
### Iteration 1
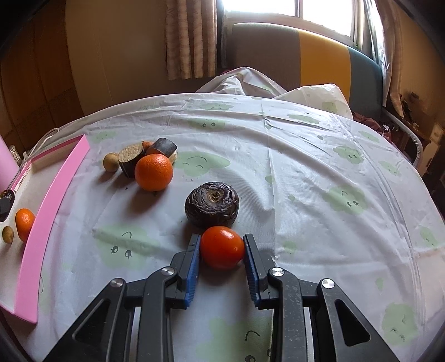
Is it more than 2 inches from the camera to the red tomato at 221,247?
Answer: Yes

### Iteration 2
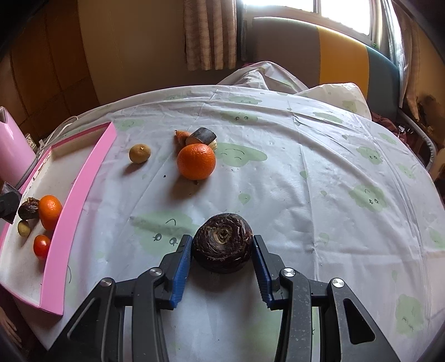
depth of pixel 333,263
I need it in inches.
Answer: 4.3 inches
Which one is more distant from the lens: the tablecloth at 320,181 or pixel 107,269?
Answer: The tablecloth at 320,181
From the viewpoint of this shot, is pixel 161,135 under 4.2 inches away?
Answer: No
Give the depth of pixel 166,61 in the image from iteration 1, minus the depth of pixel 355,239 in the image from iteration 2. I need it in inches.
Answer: 27.0 inches
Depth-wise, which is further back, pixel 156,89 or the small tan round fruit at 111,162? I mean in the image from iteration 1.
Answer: Pixel 156,89
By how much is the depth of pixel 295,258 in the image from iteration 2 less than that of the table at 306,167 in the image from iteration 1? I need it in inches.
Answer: 2.9 inches
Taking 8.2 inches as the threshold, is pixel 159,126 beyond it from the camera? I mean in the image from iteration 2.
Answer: Yes
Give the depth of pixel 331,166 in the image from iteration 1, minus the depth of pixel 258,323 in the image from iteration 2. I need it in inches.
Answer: 4.1 inches
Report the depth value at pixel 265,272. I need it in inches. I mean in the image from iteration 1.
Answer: 3.1 inches
